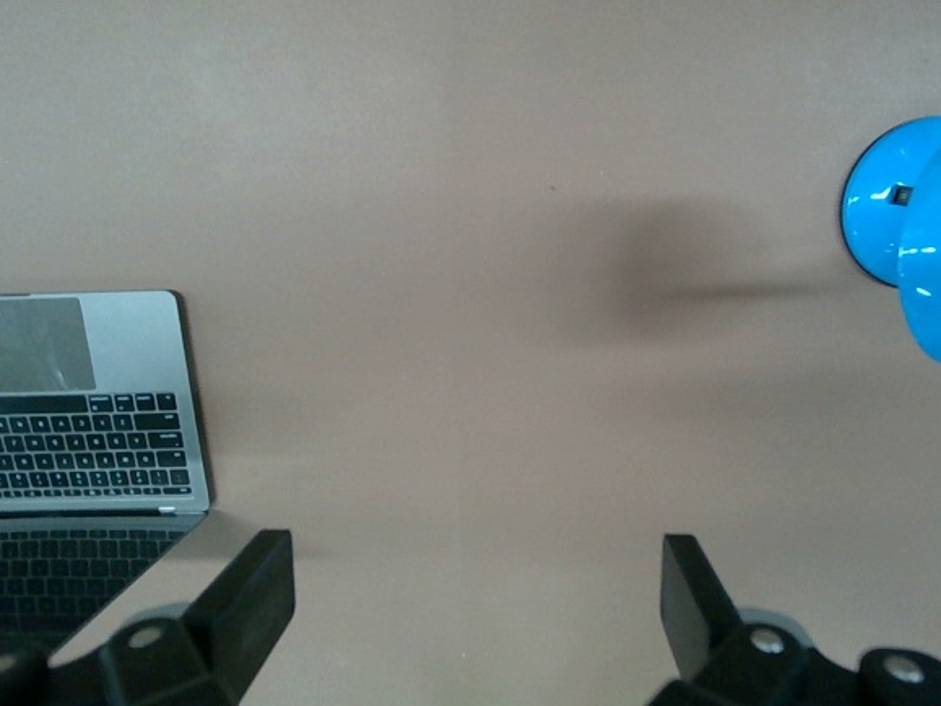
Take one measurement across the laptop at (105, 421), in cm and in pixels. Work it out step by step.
Real size ≈ 25.2 cm
Opposite edges: (105, 293), (105, 604)
Size in pixels = 604 - 293 = 311 px
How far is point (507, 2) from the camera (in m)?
0.492
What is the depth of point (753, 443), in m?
0.574
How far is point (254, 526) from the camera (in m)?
0.598
